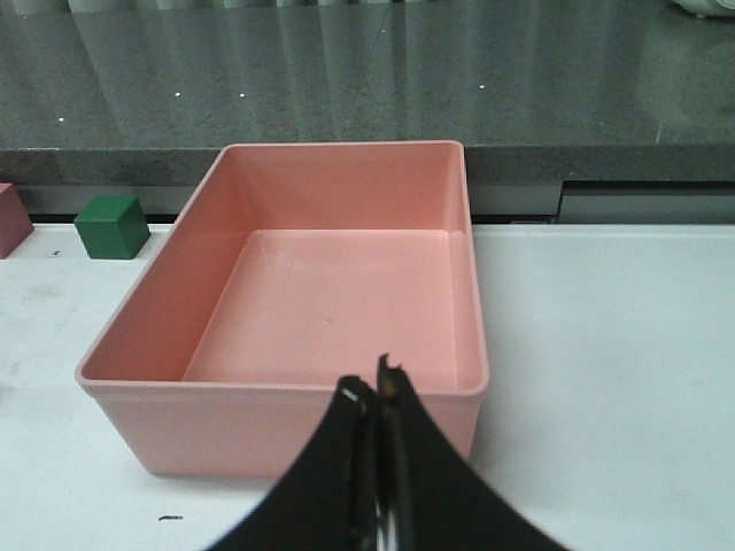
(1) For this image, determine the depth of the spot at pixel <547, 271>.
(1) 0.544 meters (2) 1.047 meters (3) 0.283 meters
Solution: (1)
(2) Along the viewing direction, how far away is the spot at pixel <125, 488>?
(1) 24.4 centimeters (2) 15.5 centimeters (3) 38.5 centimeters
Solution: (3)
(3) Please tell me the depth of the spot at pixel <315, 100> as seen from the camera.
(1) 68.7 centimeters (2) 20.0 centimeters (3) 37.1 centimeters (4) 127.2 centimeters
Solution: (1)
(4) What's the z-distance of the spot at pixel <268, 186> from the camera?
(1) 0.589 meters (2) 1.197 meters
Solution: (1)
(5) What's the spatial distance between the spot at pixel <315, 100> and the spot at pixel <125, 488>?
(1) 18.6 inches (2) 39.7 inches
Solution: (1)
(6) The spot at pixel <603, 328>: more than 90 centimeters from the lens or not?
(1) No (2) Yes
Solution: (1)
